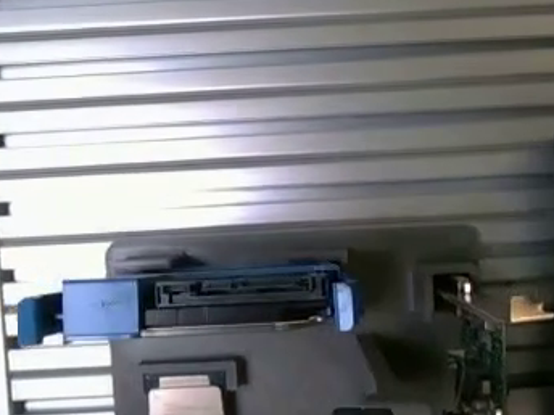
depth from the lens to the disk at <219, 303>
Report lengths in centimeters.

21.9 centimeters

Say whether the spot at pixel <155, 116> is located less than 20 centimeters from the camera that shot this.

No

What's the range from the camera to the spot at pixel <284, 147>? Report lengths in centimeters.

37.8 centimeters

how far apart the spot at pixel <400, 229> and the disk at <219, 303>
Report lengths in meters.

0.178 meters

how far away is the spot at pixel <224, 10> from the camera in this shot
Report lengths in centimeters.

38.2 centimeters

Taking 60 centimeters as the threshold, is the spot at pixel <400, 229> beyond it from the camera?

No

